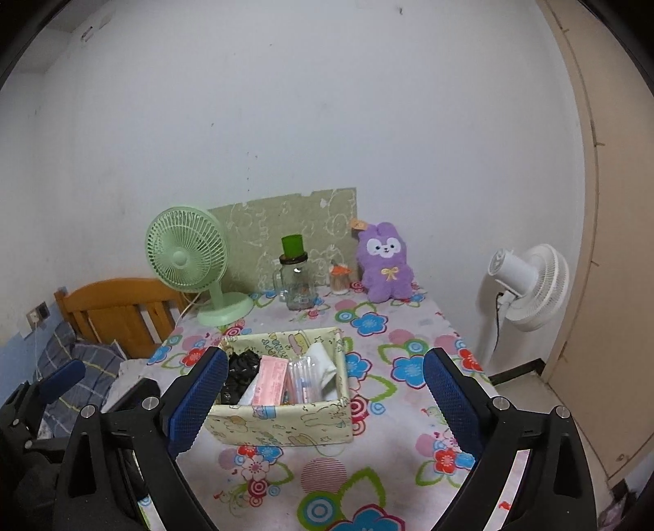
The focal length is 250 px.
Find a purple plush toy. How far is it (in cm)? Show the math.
Pixel: (384, 264)
Endpoints: (361, 267), (407, 259)
Apparent size = √((407 − 361)² + (267 − 259)²) = 47 px
Actual size ≈ 12.4 cm
Depth = focal length × actual size ÷ apparent size = 250 × 12.4 ÷ 47 = 66.0 cm
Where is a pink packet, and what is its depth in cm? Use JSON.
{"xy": [269, 380], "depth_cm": 31.0}
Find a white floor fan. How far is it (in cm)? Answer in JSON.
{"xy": [527, 286], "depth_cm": 57.7}
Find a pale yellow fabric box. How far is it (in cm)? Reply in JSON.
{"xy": [286, 421], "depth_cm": 25.6}
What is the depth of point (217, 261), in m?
0.534
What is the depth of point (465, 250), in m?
0.742
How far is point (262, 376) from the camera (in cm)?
31.5
